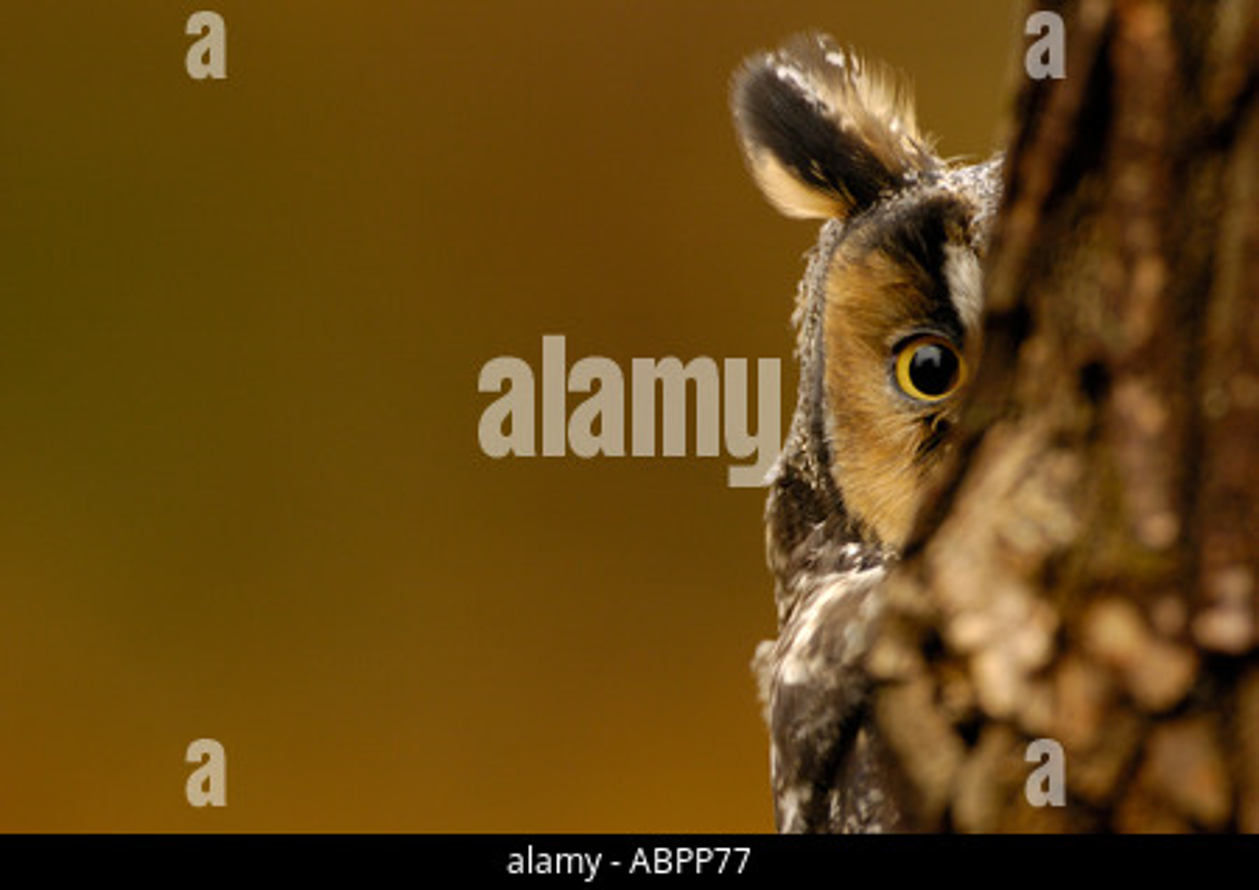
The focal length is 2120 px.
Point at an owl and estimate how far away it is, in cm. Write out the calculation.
Pixel: (854, 398)
Opposite edges: (832, 829), (871, 62)
Size in the image = √((871 − 832)² + (829 − 62)²) = 768 px
Real size ≈ 16.5 cm
Distance from the camera = focal length × real size / size in the image = 2120 × 16.5 / 768 = 45.5 cm
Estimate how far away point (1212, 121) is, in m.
0.279
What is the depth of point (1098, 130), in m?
0.285
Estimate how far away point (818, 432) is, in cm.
47.3
